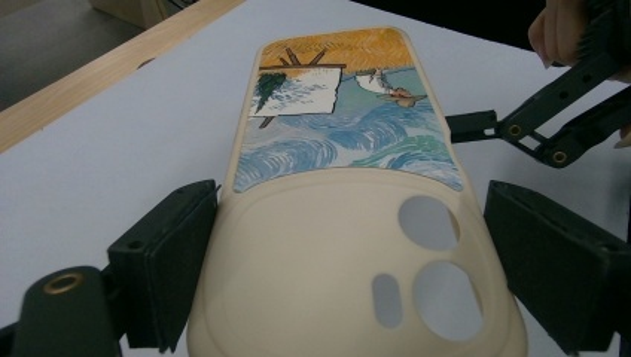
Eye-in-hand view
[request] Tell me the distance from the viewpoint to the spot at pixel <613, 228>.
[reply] 253 mm.
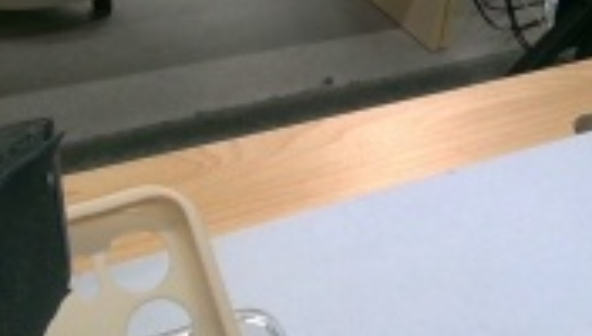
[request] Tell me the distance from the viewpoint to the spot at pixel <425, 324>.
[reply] 321 mm.
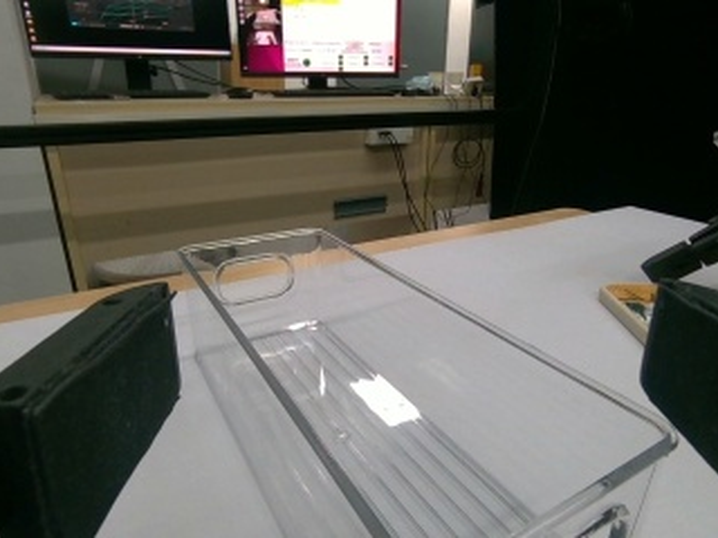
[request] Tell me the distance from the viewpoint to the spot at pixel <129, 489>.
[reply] 225 mm.
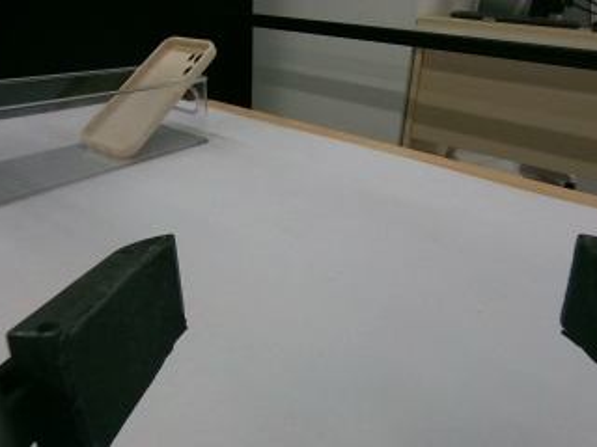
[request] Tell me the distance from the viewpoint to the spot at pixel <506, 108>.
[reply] 1316 mm.
